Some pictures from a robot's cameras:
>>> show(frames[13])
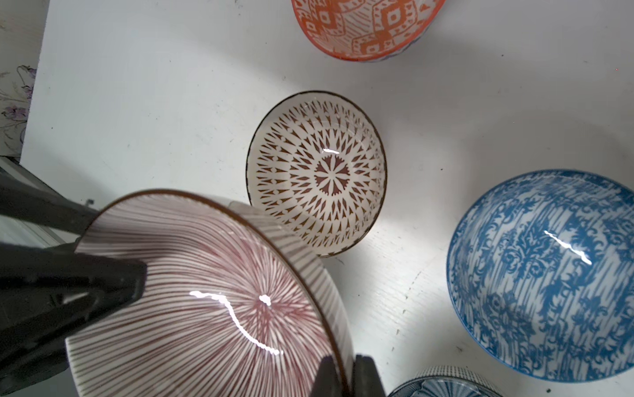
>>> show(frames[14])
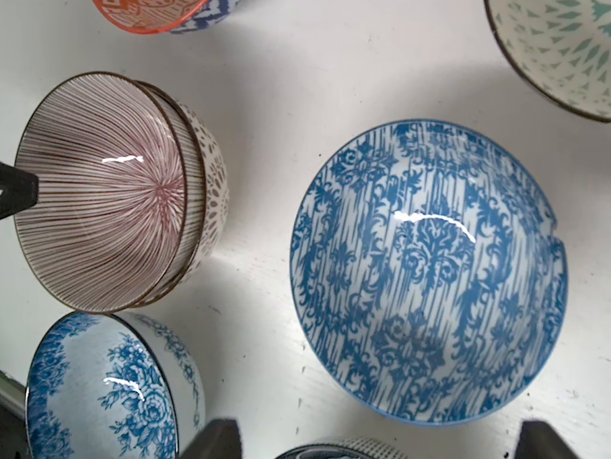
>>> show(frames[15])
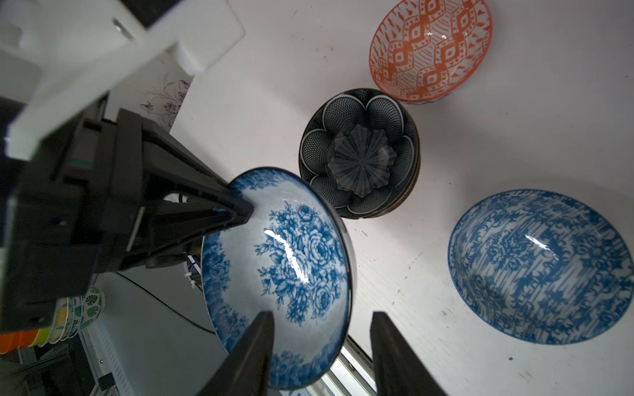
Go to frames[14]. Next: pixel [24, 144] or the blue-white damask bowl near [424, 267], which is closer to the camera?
The blue-white damask bowl near [424, 267]
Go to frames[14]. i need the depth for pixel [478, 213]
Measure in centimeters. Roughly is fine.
Roughly 21 centimetres
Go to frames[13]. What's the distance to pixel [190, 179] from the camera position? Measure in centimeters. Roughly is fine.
Roughly 34 centimetres
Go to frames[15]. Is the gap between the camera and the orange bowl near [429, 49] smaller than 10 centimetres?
No
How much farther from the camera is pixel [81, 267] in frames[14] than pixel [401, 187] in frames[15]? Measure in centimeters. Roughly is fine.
8 centimetres
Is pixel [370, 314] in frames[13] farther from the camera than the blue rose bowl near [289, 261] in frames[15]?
Yes
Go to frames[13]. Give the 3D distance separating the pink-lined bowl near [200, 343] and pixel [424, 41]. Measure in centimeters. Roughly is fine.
Roughly 25 centimetres
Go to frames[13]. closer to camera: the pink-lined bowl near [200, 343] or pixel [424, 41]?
The pink-lined bowl near [200, 343]
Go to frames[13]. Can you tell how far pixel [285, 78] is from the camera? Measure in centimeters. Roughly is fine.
Roughly 29 centimetres
